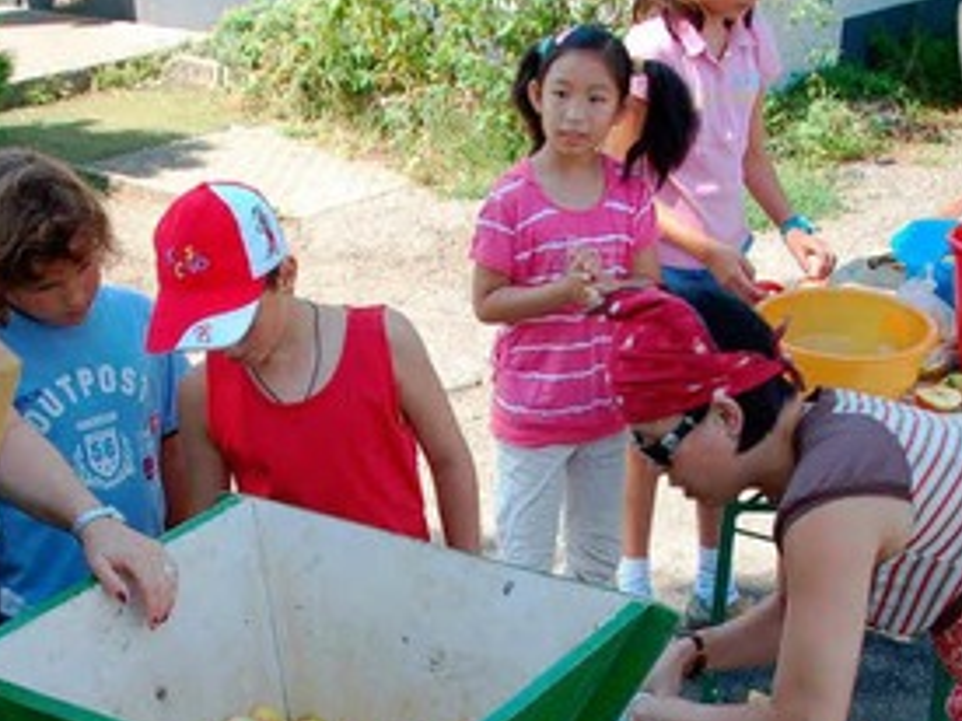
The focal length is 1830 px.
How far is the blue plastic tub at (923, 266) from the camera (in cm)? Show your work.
Edge pixels: (949, 217), (950, 308)
Physical size: about 24.0 cm
Size in the image = sqrt((950 - 949)^2 + (308 - 217)^2) = 91 px
Depth = focal length * physical size / size in the image = 1830 * 24.0 / 91 = 482.6 cm
